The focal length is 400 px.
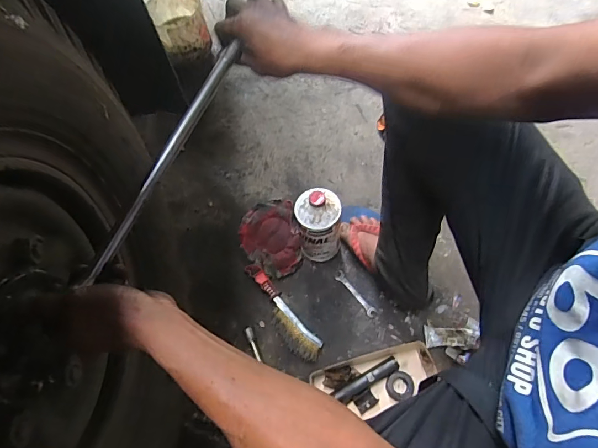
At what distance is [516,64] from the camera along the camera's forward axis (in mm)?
353

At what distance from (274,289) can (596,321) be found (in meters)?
0.641

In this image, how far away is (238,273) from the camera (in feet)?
2.907

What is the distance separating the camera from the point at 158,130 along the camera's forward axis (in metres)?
1.076

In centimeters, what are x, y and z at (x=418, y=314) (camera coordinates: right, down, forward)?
(24.7, 18.6, 81.3)

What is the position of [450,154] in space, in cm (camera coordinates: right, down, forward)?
(19.7, -9.0, 51.1)

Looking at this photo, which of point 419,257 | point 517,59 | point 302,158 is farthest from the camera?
point 302,158

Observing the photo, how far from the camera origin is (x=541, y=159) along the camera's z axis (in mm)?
476

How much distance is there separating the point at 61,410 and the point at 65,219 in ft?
0.730

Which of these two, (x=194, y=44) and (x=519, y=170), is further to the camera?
(x=194, y=44)

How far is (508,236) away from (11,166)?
55.7 centimetres

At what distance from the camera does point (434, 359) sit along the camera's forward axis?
0.763 metres

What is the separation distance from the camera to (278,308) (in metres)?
0.826

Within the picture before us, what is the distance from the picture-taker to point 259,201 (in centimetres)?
95.9

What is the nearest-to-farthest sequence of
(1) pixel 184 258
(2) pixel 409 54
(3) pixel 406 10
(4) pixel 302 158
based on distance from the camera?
1. (2) pixel 409 54
2. (1) pixel 184 258
3. (4) pixel 302 158
4. (3) pixel 406 10

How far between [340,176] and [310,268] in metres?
0.244

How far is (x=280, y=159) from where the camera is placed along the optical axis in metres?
1.012

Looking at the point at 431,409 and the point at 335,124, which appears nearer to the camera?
the point at 431,409

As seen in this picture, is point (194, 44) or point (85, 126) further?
point (194, 44)

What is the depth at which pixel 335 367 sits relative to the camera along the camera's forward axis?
75.4cm

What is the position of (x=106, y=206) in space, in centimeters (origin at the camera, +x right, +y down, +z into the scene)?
(-26.5, -2.5, 56.8)

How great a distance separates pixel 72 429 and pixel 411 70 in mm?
554

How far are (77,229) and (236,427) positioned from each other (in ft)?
1.181
